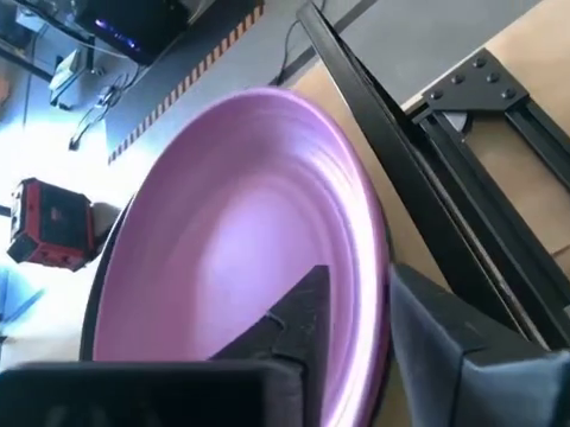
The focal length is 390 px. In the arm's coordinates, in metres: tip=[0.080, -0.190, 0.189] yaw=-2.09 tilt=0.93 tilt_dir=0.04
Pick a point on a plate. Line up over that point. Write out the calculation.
Plate: pixel (233, 250)
Where the gripper would land: (509, 332)
Error right in the picture ≈ -0.109 m
Error up in the picture ≈ 0.039 m
Picture right, in the arm's axes = (cos(yaw), sin(yaw)) = (cos(-2.09), sin(-2.09)) = (-0.496, -0.868)
Picture up, in the arm's axes = (-sin(yaw), cos(yaw)) = (0.868, -0.496)
Move = error right * picture right + error up * picture up = -0.109 * (-0.496, -0.868) + 0.039 * (0.868, -0.496) = (0.088, 0.075) m
Goal = tip + move = (0.080, -0.190) + (0.088, 0.075) = (0.168, -0.115) m
Distance to move = sqrt(0.088^2 + 0.075^2) = 0.116 m
Lined up before moving (within 0.02 m)? 0.116 >= 0.02, so no
